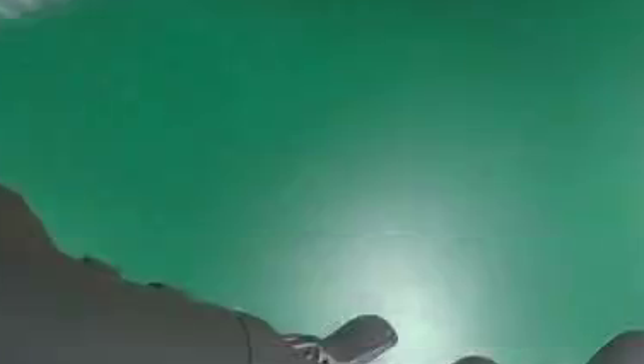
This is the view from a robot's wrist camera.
The depth at the spot at pixel (130, 70) is thirty-two centimetres.
The spot at pixel (236, 31) lies at roughly thirty-one centimetres from the camera.
The camera sees the spot at pixel (333, 29) at a depth of thirty centimetres.
The spot at pixel (248, 9) appears at a camera distance of thirty centimetres.
The spot at pixel (176, 46) appears at a camera distance of thirty-one centimetres.
The camera is separated from the spot at pixel (2, 77) by thirty-three centimetres.
